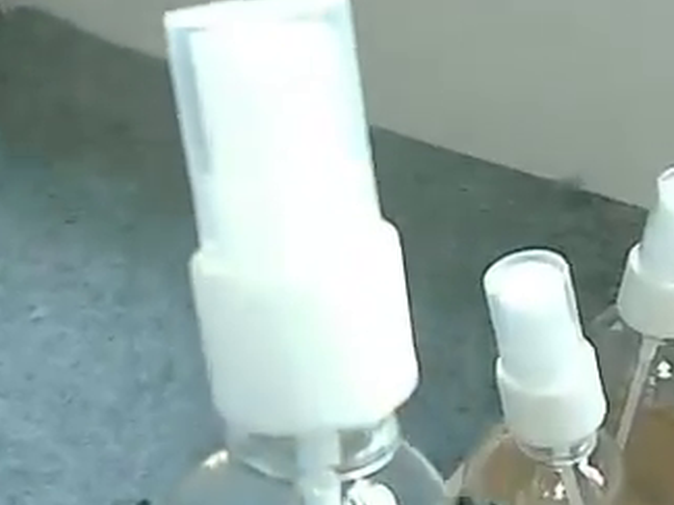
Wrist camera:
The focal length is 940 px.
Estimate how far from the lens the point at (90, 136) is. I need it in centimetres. That's 54.9 centimetres.
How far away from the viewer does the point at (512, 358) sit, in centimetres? 19.5 centimetres from the camera.
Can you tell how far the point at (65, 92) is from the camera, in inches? Depth: 23.4 inches.
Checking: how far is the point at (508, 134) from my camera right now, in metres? Somewhere near 0.490 metres.
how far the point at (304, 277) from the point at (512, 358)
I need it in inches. Around 4.6 inches.
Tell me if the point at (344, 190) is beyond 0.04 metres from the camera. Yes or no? yes
